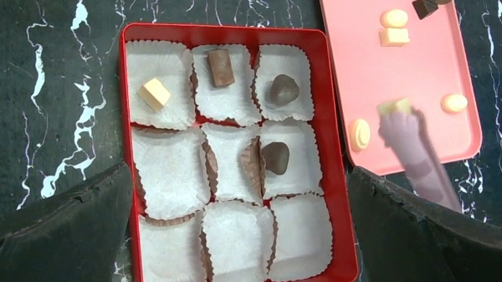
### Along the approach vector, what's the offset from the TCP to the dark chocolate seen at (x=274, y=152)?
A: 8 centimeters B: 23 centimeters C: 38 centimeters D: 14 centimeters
D: 14 centimeters

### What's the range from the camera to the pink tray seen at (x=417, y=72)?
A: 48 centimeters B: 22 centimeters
A: 48 centimeters

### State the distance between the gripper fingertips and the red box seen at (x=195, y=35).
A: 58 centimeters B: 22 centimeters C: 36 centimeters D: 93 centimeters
B: 22 centimeters

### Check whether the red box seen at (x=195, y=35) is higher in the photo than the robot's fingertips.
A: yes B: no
A: yes

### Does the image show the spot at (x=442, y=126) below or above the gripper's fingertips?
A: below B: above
B: above

